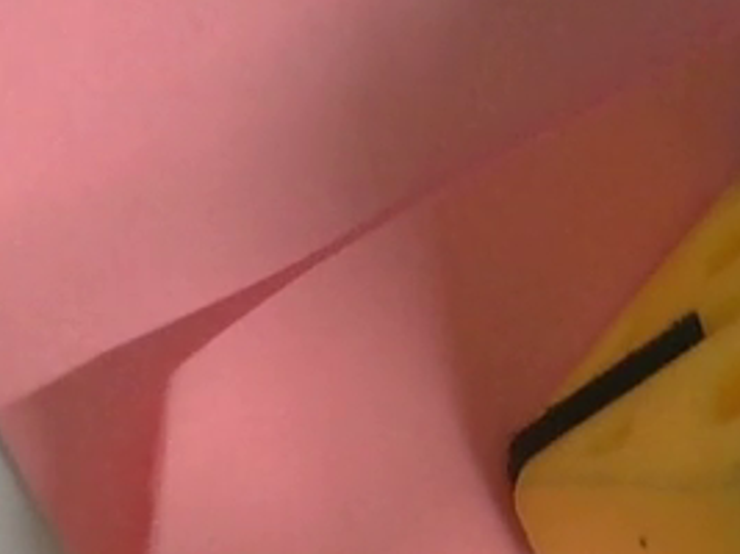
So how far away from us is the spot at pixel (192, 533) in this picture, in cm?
The distance from the camera to the spot at pixel (192, 533) is 8.5cm.

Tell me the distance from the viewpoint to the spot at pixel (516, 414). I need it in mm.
The range from the camera to the spot at pixel (516, 414) is 100mm.

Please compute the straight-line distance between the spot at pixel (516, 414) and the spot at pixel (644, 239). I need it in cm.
The spot at pixel (516, 414) and the spot at pixel (644, 239) are 2.3cm apart.

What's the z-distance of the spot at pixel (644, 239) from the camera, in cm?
The spot at pixel (644, 239) is at a depth of 10.9cm.

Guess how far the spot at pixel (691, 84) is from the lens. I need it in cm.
The z-distance from the camera to the spot at pixel (691, 84) is 11.5cm.

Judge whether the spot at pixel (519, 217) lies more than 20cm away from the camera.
No

